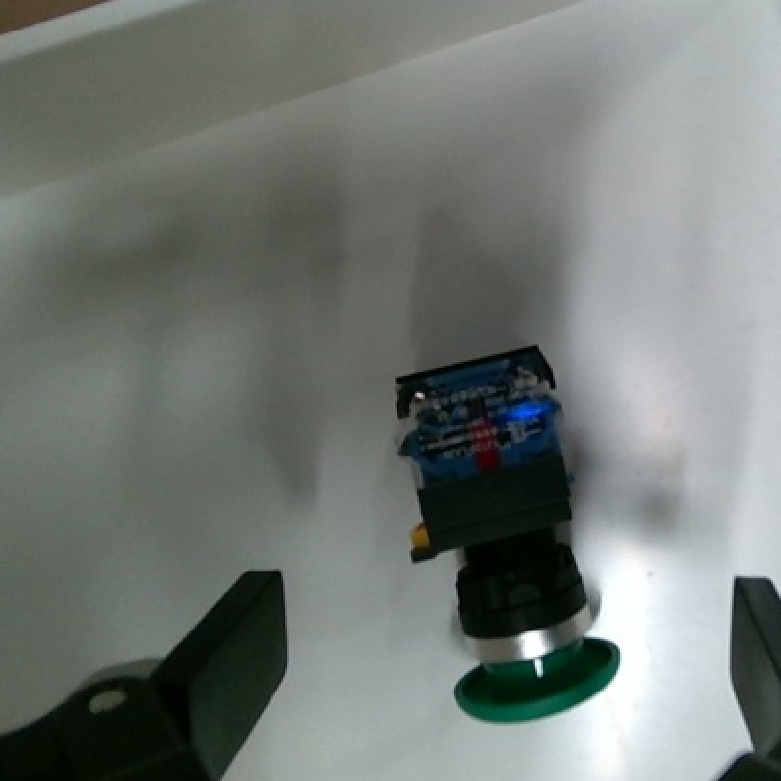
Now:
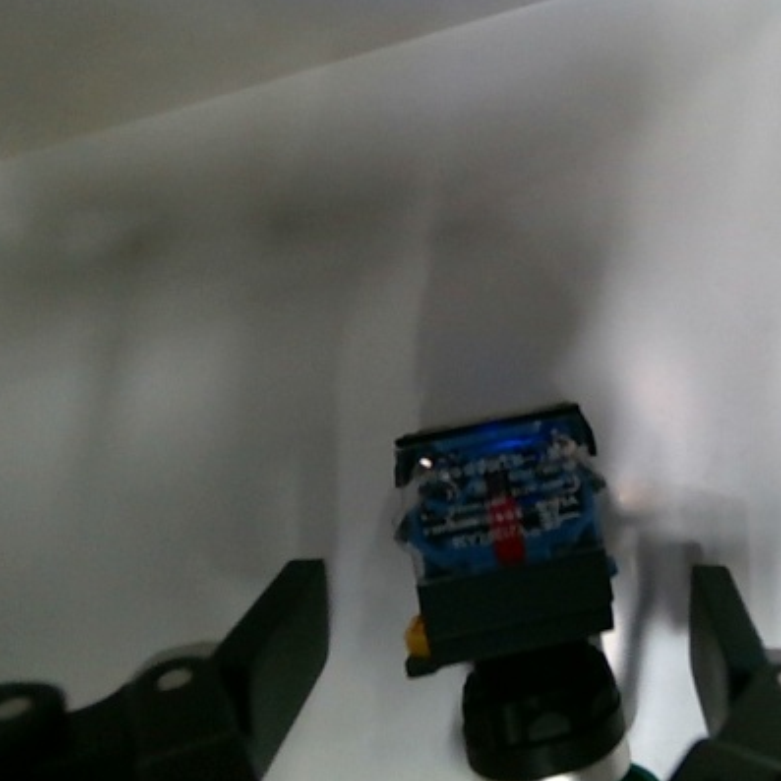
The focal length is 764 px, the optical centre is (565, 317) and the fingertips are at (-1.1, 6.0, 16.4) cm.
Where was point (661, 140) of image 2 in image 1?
[604, 135]
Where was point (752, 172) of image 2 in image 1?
[679, 158]
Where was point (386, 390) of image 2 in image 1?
[386, 348]
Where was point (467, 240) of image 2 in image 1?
[448, 224]
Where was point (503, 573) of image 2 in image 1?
[483, 478]
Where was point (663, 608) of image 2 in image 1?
[620, 515]
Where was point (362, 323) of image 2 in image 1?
[365, 294]
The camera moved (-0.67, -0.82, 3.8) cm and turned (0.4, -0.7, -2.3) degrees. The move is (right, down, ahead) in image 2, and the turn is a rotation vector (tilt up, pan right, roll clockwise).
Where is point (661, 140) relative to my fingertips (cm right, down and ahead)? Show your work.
Match in image 1: (604, 135)
Lens distortion: small
Without the rotation = (604, 135) rotated by (-0.4, 0.7, 2.3) degrees = (620, 142)
Disparity in x = 620 - 661 = -41 px
Pixels from centre = 620 - 565 = 55 px
Depth = (focal length · move right - pixels from centre · move ahead) / disparity = (764 · (-0.67) - 55 · 3.8) / (-41) = (-511.88 - 209) / (-41) = -720.88 / (-41) = 17.6 cm
Right of the camera = (x - centre x) · depth / focal length = (661 - 565) · 17.6 / 764 = 2.2 cm
Down from the camera = (y - centre y) · depth / focal length = (140 - 317) · 17.6 / 764 = -4.1 cm
From the fingertips = (right, down, depth) - fingertips = (2.2, -4.1, 17.6) - (-1.1, 6.0, 16.4) = (3.3, -10.1, 1.2) cm
Would closing now pinch that exact spot? no
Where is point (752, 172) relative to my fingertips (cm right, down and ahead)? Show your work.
Match in image 1: (679, 158)
Lens distortion: small
Without the rotation = (679, 158) rotated by (-0.4, 0.7, 2.3) degrees = (695, 168)
Disparity in x = 695 - 752 = -57 px
Pixels from centre = 695 - 565 = 130 px
Depth = (focal length · move right - pixels from centre · move ahead) / disparity = (764 · (-0.67) - 130 · 3.8) / (-57) = (-511.88 - 494) / (-57) = -1005.88 / (-57) = 17.6 cm
Right of the camera = (x - centre x) · depth / focal length = (752 - 565) · 17.6 / 764 = 4.3 cm
Down from the camera = (y - centre y) · depth / focal length = (172 - 317) · 17.6 / 764 = -3.3 cm
From the fingertips = (right, down, depth) - fingertips = (4.3, -3.3, 17.6) - (-1.1, 6.0, 16.4) = (5.4, -9.3, 1.2) cm
Would closing now pinch that exact spot? no
